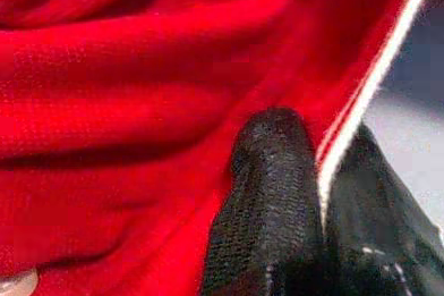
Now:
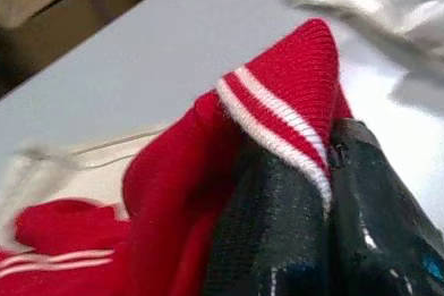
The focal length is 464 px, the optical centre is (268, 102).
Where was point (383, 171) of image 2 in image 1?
on the gripper
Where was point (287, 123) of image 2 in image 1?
moved
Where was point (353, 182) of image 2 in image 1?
on the gripper
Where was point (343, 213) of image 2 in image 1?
on the gripper
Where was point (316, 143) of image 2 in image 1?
moved
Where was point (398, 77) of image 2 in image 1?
out of view
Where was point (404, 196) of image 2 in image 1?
on the gripper
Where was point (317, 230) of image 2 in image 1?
on the gripper
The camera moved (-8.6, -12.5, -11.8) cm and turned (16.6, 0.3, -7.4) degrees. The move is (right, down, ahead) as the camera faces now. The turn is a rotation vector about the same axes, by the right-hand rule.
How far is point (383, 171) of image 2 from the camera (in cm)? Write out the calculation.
Same point in image 1: it moves with the camera, so can't triangulate
Depth ≈ 6.8 cm
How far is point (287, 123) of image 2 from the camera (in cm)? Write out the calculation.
Same point in image 1: it moved, so can't triangulate
Depth ≈ 7.1 cm
